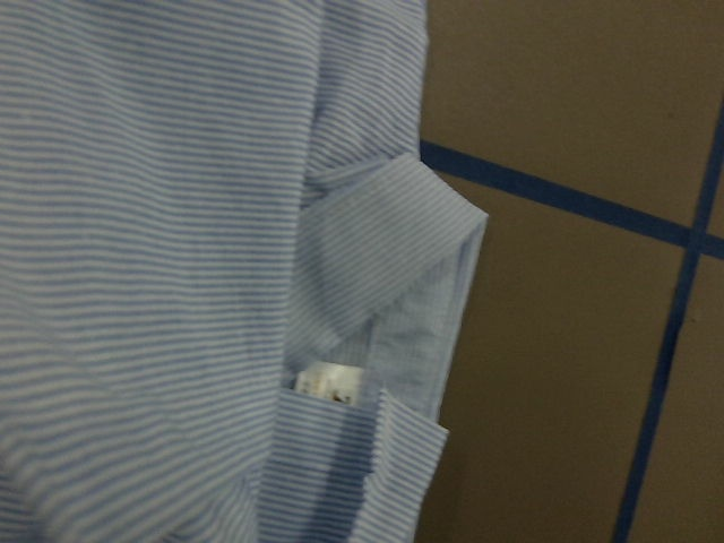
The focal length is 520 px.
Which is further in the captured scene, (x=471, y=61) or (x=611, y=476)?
(x=611, y=476)

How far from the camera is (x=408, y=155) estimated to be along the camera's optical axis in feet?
0.623

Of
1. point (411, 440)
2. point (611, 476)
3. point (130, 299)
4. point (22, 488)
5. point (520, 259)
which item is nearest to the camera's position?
point (22, 488)

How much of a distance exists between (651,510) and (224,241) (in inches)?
9.41

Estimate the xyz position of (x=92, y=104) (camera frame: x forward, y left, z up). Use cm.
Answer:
(17.0, 8.8, 5.4)

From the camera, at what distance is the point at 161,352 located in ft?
0.580

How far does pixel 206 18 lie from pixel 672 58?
205 mm

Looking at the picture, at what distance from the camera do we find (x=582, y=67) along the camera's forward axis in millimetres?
223

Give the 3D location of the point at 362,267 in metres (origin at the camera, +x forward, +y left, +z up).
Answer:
(0.188, 0.000, 0.001)

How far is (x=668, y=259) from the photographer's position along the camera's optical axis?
0.809ft

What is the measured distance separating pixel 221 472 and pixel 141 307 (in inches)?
2.43

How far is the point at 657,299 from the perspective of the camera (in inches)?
9.69

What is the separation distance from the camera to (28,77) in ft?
0.484

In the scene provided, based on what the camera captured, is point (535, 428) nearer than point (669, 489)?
Yes

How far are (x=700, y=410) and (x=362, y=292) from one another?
0.634 feet

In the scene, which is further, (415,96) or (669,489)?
(669,489)

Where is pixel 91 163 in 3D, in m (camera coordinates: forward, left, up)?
(0.170, 0.088, 0.035)

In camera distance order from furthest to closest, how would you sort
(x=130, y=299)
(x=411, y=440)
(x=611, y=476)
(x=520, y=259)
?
(x=611, y=476)
(x=520, y=259)
(x=411, y=440)
(x=130, y=299)

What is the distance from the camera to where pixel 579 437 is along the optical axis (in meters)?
0.237

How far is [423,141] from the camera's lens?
0.668 feet

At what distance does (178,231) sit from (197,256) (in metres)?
0.011

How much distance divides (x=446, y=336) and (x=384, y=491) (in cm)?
6.2

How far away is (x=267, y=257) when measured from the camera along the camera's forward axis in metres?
0.189
